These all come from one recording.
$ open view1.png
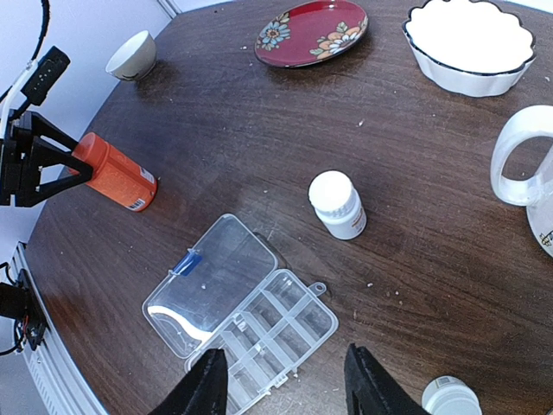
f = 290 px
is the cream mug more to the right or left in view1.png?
right
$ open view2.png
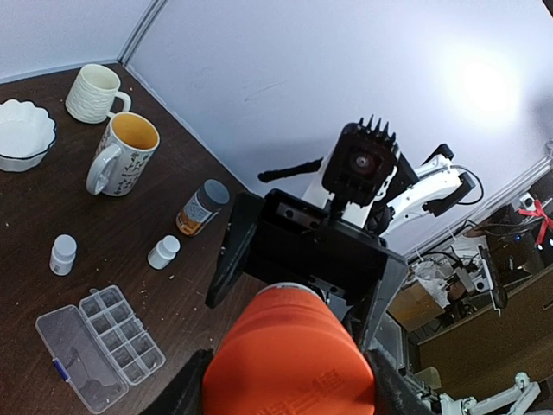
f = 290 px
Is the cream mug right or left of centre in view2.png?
left
